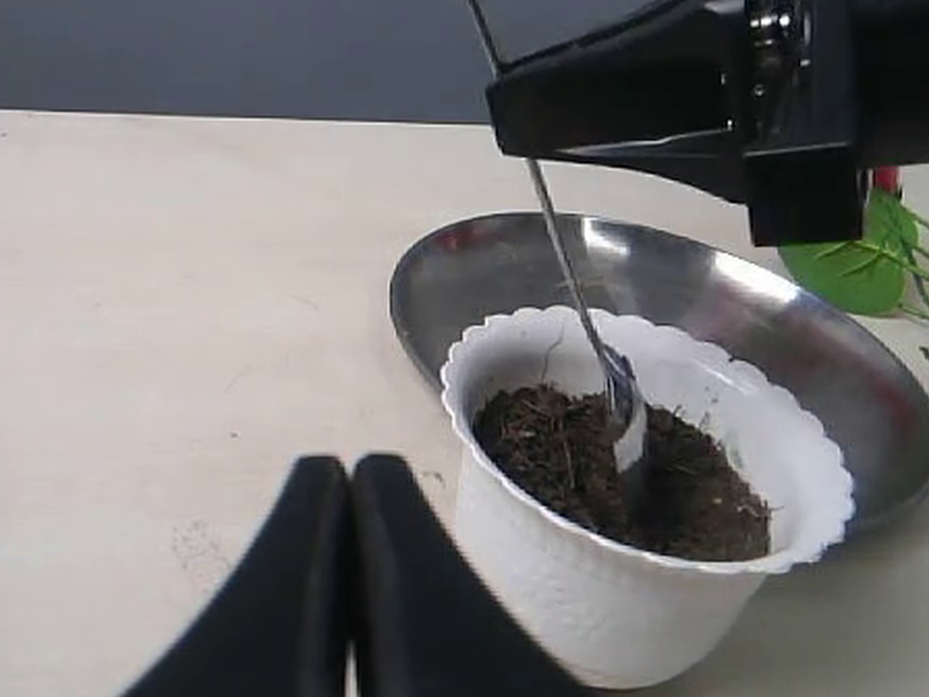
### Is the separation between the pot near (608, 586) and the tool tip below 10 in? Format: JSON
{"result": true}

